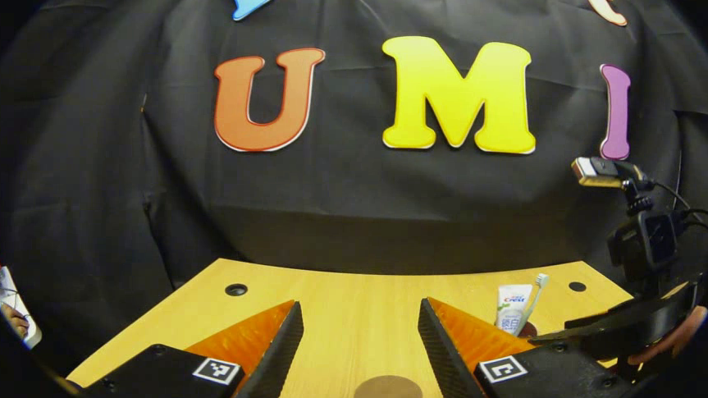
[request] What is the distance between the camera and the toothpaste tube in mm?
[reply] It's roughly 233 mm from the lens.
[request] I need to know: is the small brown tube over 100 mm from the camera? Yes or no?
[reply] I'd need a view that shows the small brown tube, and this one doesn't.
